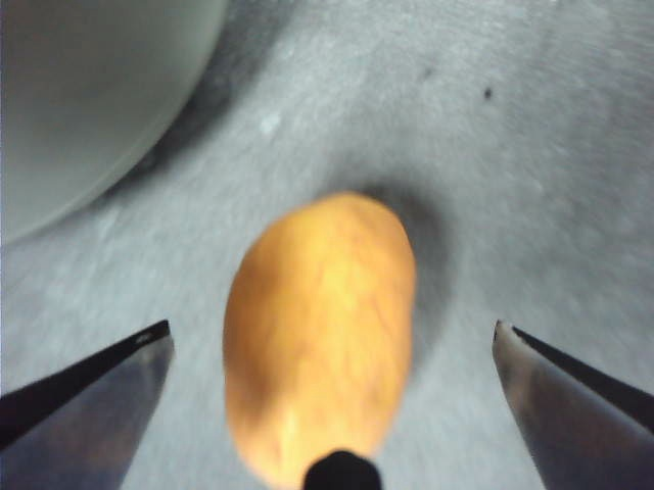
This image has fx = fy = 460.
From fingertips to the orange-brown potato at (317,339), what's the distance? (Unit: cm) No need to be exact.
1 cm.
